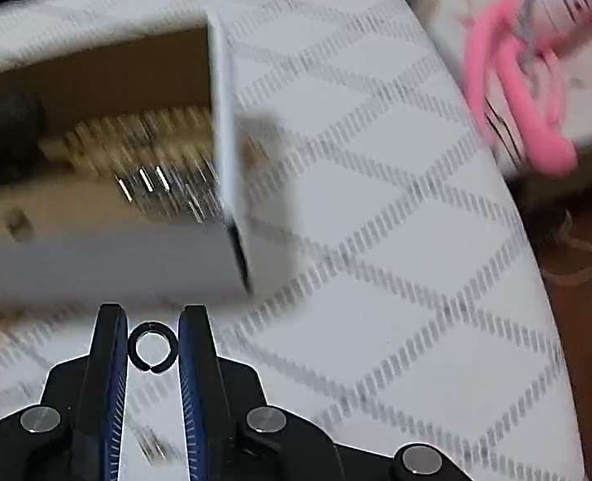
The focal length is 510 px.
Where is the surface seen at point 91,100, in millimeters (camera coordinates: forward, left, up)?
(260, 112, 79)

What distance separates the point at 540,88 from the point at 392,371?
0.569 metres

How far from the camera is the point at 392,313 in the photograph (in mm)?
235

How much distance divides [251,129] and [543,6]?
570 millimetres

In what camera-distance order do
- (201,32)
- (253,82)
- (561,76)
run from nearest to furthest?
(201,32)
(253,82)
(561,76)

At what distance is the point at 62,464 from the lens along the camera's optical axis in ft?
0.210

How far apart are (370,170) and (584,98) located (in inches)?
20.88

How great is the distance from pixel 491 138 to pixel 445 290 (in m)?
0.412

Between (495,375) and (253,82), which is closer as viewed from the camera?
(495,375)

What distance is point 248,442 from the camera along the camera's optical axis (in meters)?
0.073

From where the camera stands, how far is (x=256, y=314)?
0.237 meters

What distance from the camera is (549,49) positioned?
65.5cm

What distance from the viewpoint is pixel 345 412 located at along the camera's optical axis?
214 mm

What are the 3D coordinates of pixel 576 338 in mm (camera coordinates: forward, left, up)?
(660, -424, -148)

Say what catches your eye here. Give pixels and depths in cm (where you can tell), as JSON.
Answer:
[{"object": "small dark ring", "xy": [151, 345]}, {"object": "pink plush toy", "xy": [559, 19], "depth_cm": 61.3}]

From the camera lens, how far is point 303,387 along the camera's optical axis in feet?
0.723

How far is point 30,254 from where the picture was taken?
185 millimetres

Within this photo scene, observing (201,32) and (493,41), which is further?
(493,41)
